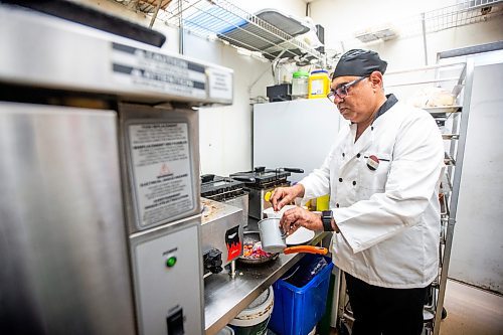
Set the gripper width for the stainless steel panel @ <136, 176>: how wide is it in inches?
Roughly 5.3 inches.
Estimate the actual length of the eyeglasses. (in inches)
Roughly 7.0 inches.
Work out how long the stainless steel panel @ <136, 176> is. (in inches)
Roughly 8.3 inches.
I want to know how far the blue recycling bin @ <301, 299> is from the black cap @ <359, 63>. (in inches)
Roughly 41.9 inches.
how far away is the eyeglasses from the camera in this shot
(in inches)
Roughly 44.8 inches.
Say the depth of the stainless steel panel @ <136, 176>. (in inches)
Roughly 19.6 inches.
